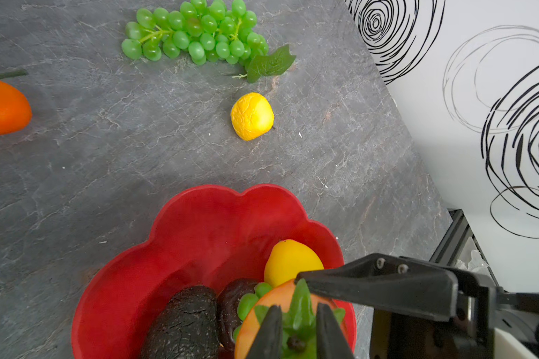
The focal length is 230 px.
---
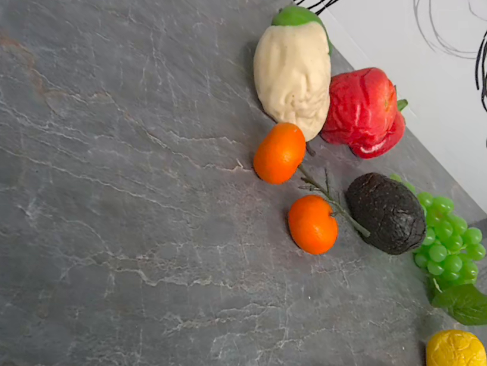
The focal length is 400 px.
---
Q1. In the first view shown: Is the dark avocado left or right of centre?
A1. left

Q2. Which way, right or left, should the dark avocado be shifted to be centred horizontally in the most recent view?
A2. left

